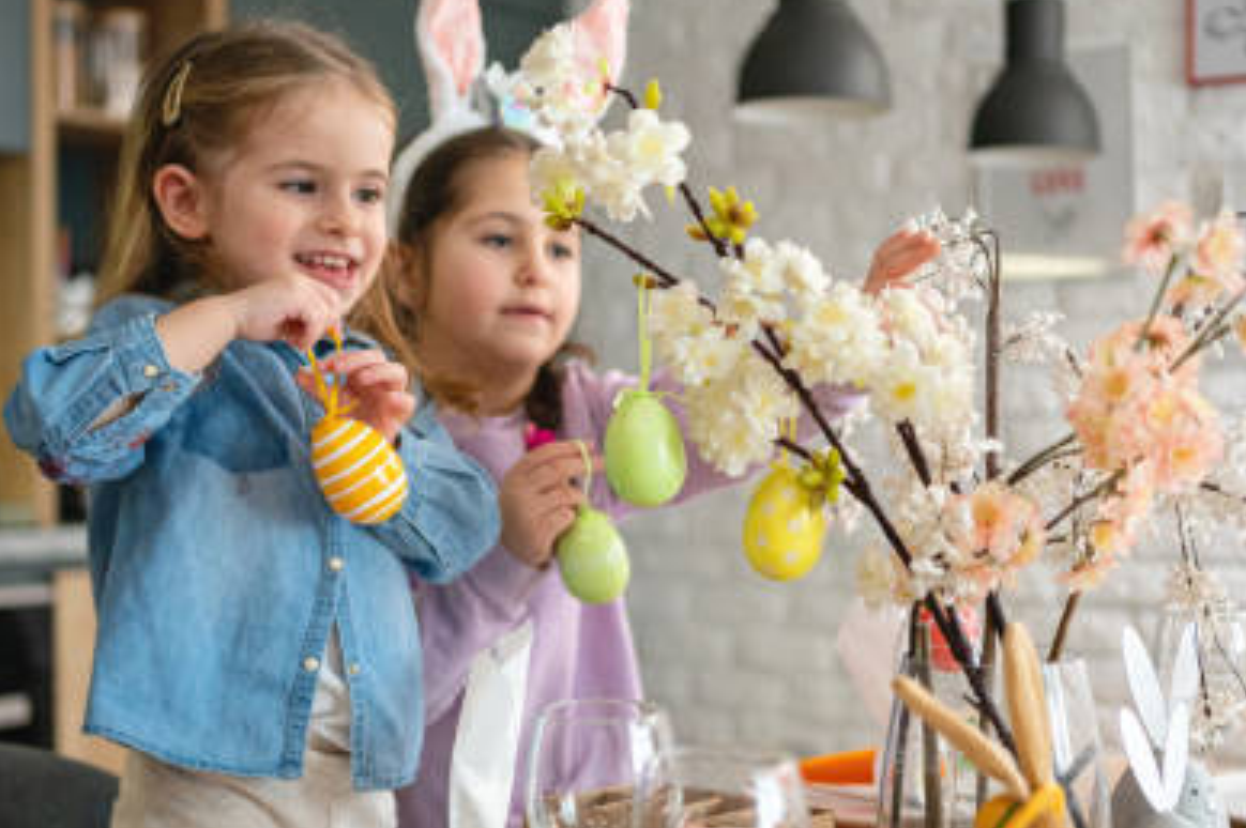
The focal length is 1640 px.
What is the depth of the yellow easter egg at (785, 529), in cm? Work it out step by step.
Opposite edges: (784, 460), (784, 582)
Actual size ≈ 6.7 cm
Size in pixels = 582 - 460 = 122 px
Distance from the camera = focal length * actual size / size in pixels = 1640 * 6.7 / 122 = 90.1 cm
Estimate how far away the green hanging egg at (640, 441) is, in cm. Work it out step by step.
Opposite edges: (644, 388), (644, 508)
Actual size ≈ 7.7 cm
Size in pixels = 508 - 388 = 120 px
Distance from the camera = focal length * actual size / size in pixels = 1640 * 7.7 / 120 = 105.2 cm
